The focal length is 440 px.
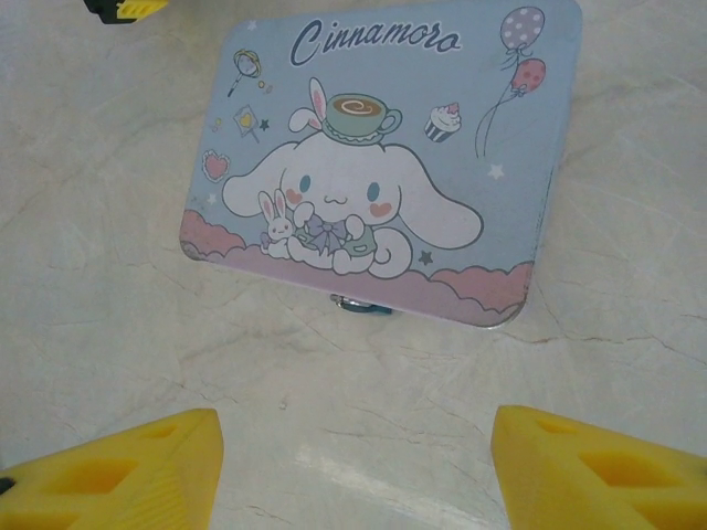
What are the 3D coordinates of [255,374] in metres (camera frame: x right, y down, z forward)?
(-0.062, 0.072, 0.288)

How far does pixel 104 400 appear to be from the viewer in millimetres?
350

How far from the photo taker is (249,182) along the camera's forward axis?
0.700ft

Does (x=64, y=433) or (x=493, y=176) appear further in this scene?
(x=64, y=433)

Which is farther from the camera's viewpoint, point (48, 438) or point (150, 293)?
point (48, 438)

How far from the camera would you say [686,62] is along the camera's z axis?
0.20 metres

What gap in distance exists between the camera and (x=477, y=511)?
0.721 ft

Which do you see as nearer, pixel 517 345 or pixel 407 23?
pixel 407 23

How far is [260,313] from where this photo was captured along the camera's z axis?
293mm

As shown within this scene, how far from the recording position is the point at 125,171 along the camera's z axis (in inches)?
14.62

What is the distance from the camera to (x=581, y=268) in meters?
0.21

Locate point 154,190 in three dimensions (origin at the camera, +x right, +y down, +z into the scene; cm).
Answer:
(-15.9, -6.2, 35.3)

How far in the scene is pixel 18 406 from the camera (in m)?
0.40

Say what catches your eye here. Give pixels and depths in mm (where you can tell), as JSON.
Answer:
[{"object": "padlock", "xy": [359, 304]}, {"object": "pale blue cartoon tin", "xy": [376, 155], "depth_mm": 185}]

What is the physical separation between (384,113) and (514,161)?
0.06 m

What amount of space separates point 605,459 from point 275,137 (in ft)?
0.60

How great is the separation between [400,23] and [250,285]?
0.19 metres

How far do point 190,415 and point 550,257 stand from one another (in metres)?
0.19
